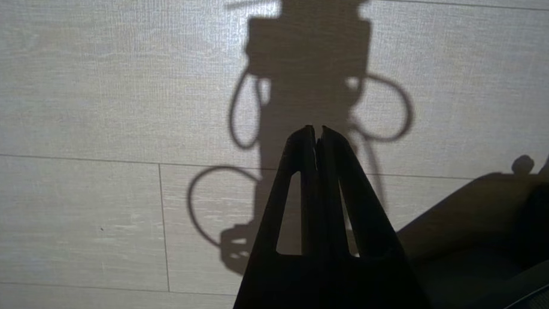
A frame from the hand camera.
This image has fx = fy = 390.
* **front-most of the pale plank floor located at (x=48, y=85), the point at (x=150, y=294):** the pale plank floor located at (x=48, y=85)
